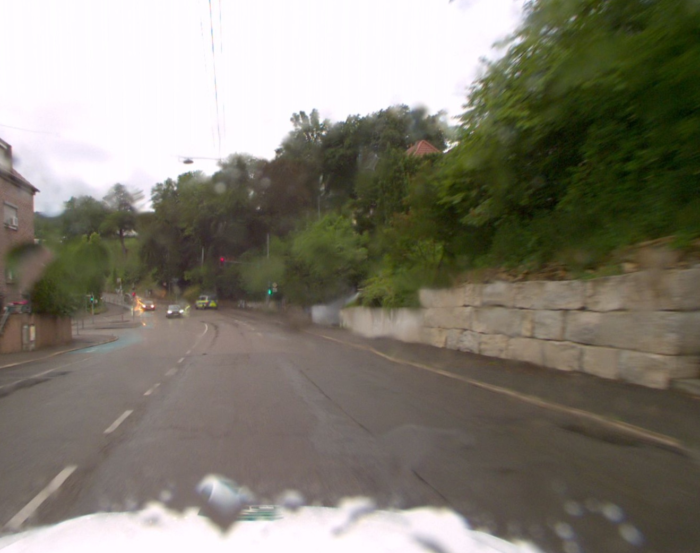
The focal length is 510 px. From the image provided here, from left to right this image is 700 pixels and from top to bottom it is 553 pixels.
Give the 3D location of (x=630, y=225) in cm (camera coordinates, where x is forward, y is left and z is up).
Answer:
(1207, -541, 95)

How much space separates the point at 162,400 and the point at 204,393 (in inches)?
35.9

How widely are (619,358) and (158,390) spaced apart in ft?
28.4

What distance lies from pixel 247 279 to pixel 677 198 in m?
57.3

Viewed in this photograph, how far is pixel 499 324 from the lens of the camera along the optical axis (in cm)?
1522

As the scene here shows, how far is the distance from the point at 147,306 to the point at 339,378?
64287mm

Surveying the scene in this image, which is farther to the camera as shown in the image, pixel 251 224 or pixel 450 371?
pixel 251 224

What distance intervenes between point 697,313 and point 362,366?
22.1 feet

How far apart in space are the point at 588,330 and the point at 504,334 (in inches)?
129

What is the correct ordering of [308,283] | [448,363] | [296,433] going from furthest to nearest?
[308,283] > [448,363] > [296,433]

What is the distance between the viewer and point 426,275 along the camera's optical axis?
79.0ft

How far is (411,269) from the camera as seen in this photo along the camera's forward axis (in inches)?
1032

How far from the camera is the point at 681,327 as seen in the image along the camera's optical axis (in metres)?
9.68

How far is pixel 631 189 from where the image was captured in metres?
12.7

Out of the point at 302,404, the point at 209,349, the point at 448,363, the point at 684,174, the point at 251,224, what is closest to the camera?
the point at 302,404

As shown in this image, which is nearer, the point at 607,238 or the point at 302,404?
the point at 302,404

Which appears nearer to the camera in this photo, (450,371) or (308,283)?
(450,371)

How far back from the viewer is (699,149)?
1132cm

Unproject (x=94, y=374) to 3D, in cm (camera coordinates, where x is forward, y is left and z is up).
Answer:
(1173, 642, -242)

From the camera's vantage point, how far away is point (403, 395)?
940 cm

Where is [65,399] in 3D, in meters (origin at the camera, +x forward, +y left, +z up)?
(8.16, 5.04, -2.14)

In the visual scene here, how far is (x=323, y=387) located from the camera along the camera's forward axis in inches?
392

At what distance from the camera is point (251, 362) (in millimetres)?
14400
